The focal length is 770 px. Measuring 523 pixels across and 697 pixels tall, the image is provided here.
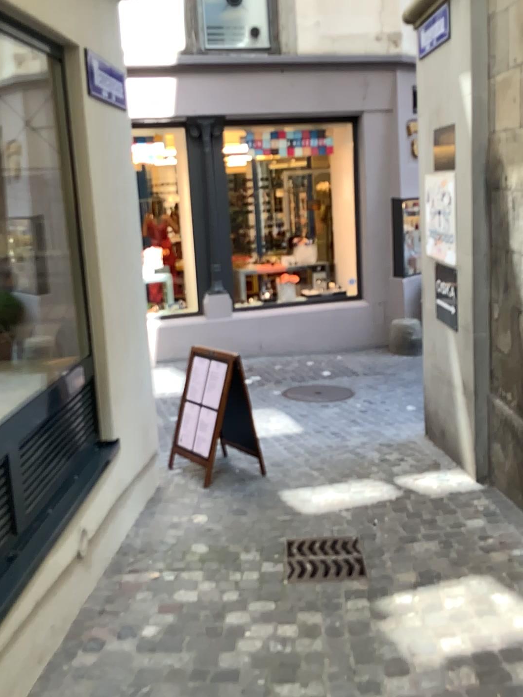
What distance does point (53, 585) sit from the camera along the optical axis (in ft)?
9.72

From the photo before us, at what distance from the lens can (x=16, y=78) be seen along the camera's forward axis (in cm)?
359

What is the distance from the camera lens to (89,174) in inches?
144

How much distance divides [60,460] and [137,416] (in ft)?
4.29

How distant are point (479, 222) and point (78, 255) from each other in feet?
7.39

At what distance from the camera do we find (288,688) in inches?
104

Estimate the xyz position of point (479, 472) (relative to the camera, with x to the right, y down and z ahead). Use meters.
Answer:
(1.31, 0.74, 4.65)

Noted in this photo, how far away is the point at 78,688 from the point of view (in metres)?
2.67

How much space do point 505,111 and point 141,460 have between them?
2.80 m

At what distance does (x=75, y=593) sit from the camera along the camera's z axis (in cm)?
320

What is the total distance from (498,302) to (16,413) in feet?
8.64

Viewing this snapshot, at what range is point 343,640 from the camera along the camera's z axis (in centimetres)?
294

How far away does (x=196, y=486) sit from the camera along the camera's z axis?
16.1 ft

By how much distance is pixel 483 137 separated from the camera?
167 inches

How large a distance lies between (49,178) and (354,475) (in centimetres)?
265

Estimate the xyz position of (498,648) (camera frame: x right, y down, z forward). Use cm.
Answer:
(84, 106, 276)

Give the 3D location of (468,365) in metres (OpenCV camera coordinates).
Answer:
(1.25, 0.10, 4.66)

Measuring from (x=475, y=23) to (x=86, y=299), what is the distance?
2.60 m
